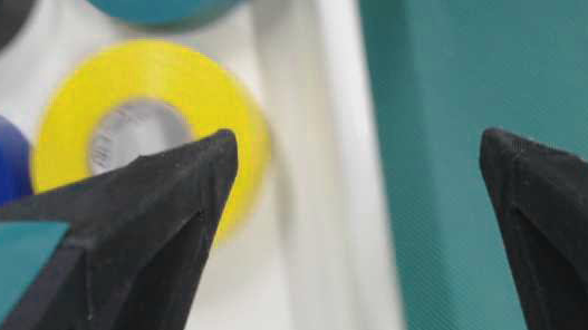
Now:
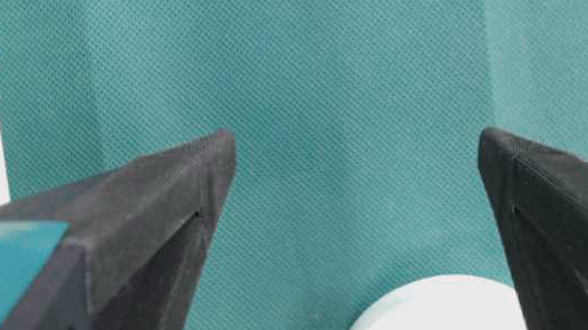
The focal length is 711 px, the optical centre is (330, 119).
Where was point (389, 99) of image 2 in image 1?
out of view
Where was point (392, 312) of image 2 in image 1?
out of view
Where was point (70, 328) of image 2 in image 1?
on the gripper
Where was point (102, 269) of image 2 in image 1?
on the gripper
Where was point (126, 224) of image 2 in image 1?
on the gripper
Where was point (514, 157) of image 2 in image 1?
on the gripper
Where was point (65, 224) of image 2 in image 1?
on the gripper
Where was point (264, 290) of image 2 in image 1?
out of view
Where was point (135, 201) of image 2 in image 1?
on the gripper
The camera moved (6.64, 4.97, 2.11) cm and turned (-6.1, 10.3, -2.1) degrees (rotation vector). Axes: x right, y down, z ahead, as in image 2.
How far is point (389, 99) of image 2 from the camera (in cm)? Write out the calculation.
Match in image 1: out of view, so can't triangulate
Depth by eye ≈ 20.8 cm
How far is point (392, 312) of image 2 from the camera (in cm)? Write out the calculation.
Match in image 1: out of view, so can't triangulate
Depth by eye ≈ 19.4 cm
